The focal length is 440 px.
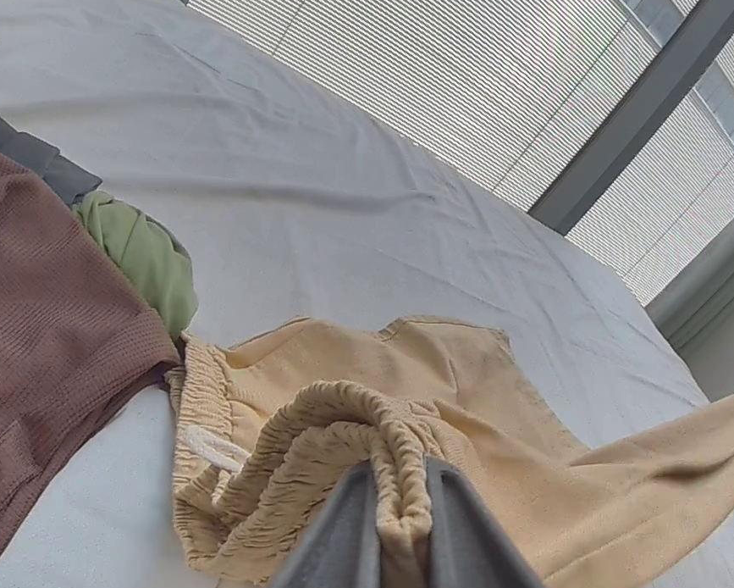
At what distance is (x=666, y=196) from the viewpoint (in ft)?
4.63

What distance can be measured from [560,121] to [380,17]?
2.243ft

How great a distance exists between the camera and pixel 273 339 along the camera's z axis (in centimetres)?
33.4

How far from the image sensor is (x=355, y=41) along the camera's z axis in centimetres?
108.0

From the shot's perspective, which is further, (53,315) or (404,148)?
(404,148)

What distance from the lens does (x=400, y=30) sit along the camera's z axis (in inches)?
42.08

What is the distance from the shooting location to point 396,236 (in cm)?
63.1

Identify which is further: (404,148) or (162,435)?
(404,148)

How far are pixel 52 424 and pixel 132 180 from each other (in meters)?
0.28

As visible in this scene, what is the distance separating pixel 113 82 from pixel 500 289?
653 millimetres

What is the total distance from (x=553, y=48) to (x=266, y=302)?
48.73 inches

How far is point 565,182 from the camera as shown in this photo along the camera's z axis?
4.676ft

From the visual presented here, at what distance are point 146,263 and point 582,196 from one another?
1442 millimetres

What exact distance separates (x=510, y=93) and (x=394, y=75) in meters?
0.37

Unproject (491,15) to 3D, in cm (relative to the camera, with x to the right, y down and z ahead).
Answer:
(34.8, -77.9, 105.7)

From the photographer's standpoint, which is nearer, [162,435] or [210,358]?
[162,435]

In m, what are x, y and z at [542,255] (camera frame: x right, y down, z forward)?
(0.444, -0.092, 1.061)

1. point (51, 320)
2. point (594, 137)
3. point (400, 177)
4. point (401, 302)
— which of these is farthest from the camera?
point (594, 137)

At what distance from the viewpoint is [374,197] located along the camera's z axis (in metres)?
0.68

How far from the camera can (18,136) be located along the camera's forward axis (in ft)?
0.83

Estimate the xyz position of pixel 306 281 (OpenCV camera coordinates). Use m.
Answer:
(-0.061, -0.012, 0.440)

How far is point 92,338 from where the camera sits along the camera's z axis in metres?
0.22

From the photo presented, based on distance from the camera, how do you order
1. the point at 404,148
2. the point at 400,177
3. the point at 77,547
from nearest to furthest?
the point at 77,547, the point at 400,177, the point at 404,148
